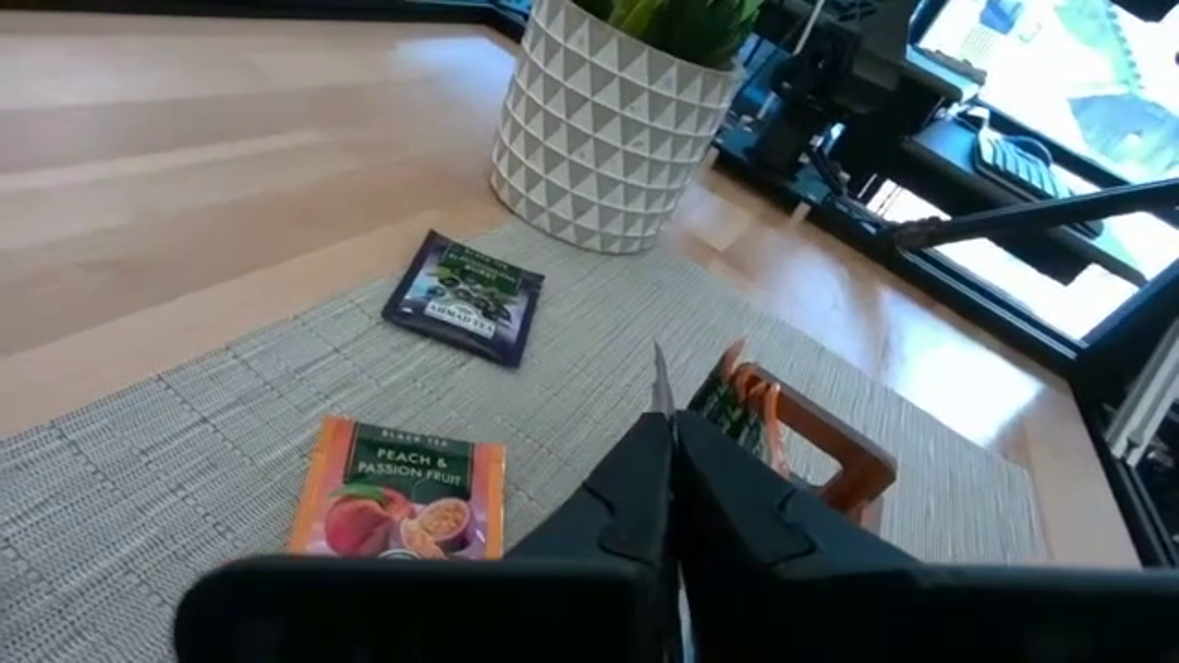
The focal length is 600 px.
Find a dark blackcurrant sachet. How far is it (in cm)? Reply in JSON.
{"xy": [465, 297], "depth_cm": 28.5}
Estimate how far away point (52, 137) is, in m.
0.265
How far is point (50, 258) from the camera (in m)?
0.215
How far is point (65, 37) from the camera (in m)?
0.329
